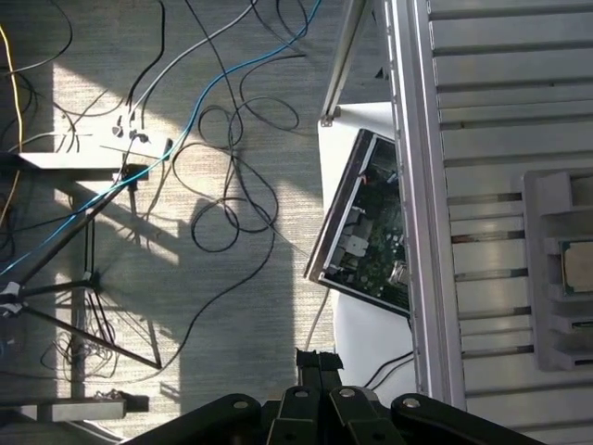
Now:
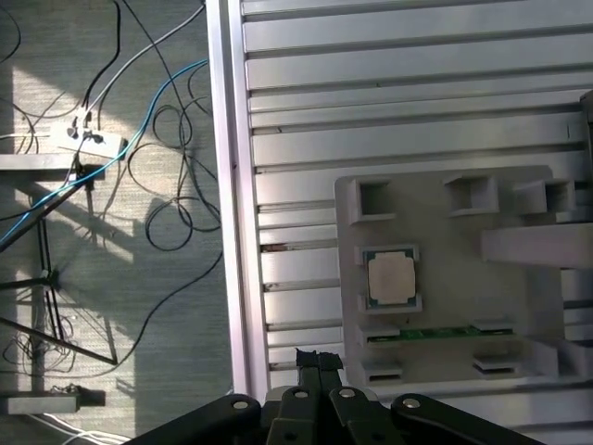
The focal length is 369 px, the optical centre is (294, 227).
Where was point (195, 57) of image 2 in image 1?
[240, 58]
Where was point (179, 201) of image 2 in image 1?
[225, 202]
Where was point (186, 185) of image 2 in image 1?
[233, 186]
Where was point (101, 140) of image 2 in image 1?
[146, 139]
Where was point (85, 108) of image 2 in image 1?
[129, 106]
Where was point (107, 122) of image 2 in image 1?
[151, 122]
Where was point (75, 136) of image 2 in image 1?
[120, 135]
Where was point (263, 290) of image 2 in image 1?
[455, 280]
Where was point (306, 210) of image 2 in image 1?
[491, 203]
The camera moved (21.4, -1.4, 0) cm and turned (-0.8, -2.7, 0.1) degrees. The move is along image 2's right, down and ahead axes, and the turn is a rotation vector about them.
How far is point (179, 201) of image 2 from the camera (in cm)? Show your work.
Same point in image 1: (225, 202)
Lens distortion: small
With the camera's turn undone = (225, 202) rotated by (0.8, 2.7, -0.1) degrees = (243, 197)
Parallax in x = 243 - 179 = 64 px
Pixels from centre = 243 - 294 = -51 px
Depth = (focal length * move right - pixels from centre * move ahead) / parallax = (369 * 21.4 - (-51) * 0) / 64 = (7896.6 - 0) / 64 = 7896.6 / 64 = 123.4 cm
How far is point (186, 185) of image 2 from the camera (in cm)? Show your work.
Same point in image 1: (233, 186)
Lens distortion: small
With the camera's turn undone = (233, 186) rotated by (0.8, 2.7, -0.1) degrees = (251, 181)
Parallax in x = 251 - 186 = 65 px
Pixels from centre = 251 - 294 = -43 px
Depth = (focal length * move right - pixels from centre * move ahead) / parallax = (369 * 21.4 - (-43) * 0) / 65 = (7896.6 - 0) / 65 = 7896.6 / 65 = 121.5 cm
